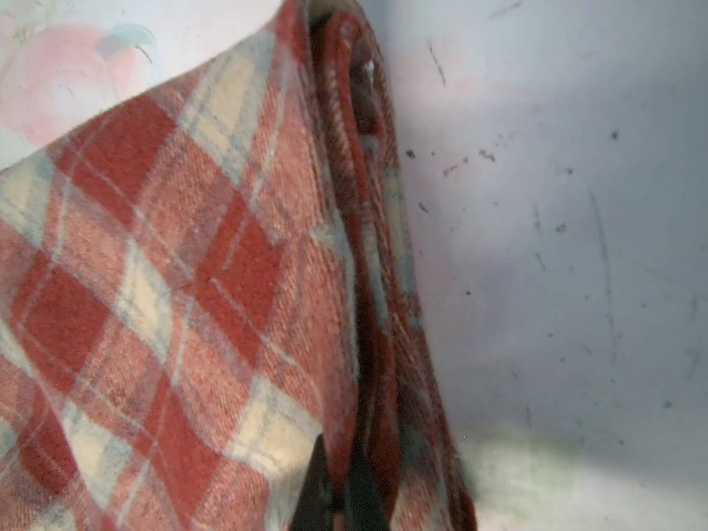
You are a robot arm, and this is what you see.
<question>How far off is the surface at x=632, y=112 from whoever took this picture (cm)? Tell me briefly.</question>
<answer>Around 9.7cm.</answer>
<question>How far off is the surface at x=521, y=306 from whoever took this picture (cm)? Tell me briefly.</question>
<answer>Around 10.6cm.</answer>
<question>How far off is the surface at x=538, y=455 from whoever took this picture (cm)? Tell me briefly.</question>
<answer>Around 10.4cm.</answer>
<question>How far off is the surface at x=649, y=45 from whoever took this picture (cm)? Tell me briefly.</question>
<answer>Around 9.6cm.</answer>
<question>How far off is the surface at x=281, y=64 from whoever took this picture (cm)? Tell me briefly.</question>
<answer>Around 9.1cm.</answer>
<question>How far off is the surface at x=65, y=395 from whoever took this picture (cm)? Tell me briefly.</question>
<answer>Around 14.0cm.</answer>
